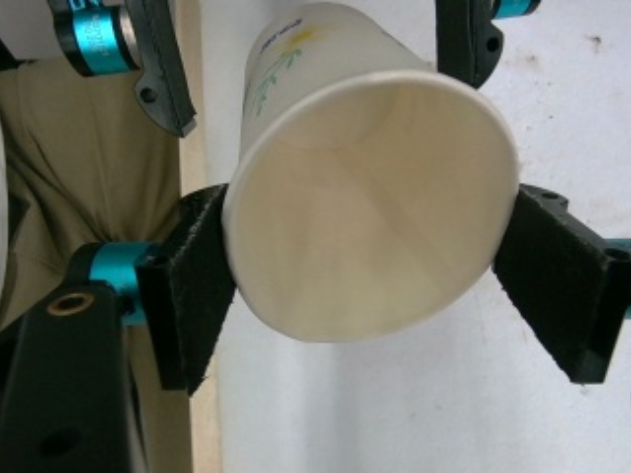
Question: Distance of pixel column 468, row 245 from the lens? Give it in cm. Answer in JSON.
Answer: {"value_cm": 10.8}

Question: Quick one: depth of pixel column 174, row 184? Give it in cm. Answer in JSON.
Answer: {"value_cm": 36.2}

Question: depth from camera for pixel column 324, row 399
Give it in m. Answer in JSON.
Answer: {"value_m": 0.218}

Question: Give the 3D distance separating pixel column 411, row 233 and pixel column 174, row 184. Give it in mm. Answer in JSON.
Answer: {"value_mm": 282}

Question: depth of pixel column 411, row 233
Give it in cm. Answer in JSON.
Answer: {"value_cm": 12.3}

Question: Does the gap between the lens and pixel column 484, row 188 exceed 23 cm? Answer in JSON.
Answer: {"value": false}

